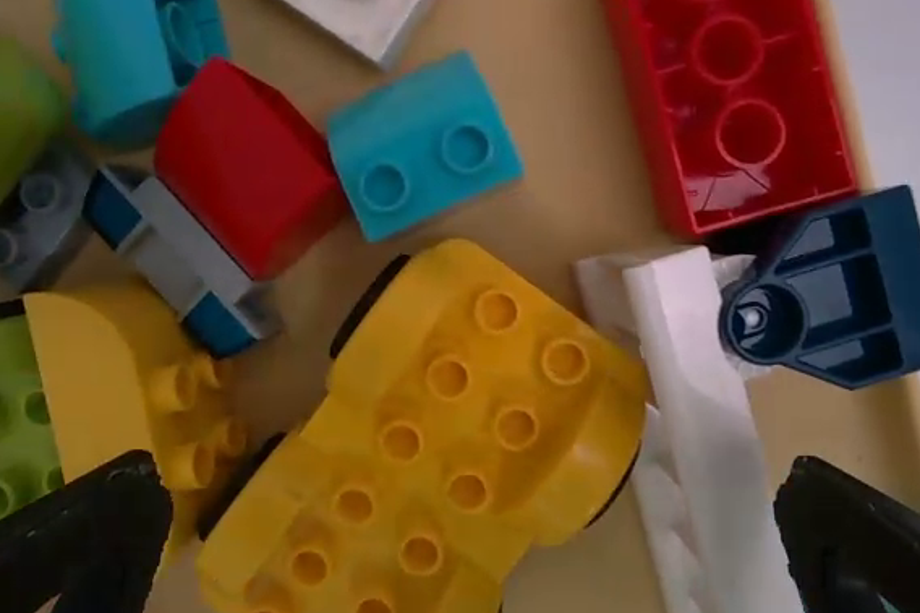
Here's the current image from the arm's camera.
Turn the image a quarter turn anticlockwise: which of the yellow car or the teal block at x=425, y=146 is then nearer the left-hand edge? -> the teal block
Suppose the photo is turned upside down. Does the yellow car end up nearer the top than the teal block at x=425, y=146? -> yes
